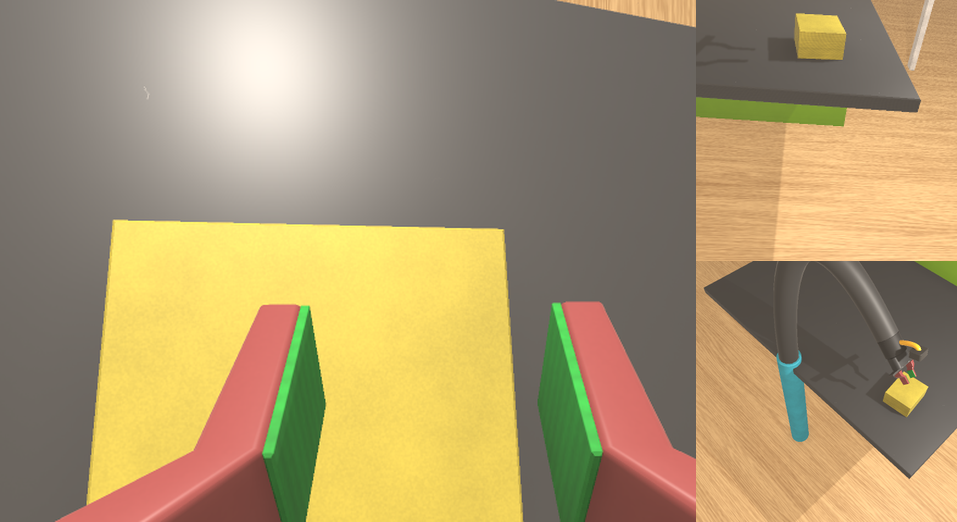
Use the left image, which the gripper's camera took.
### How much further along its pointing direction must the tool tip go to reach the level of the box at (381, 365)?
4.9cm

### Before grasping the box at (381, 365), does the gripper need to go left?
yes

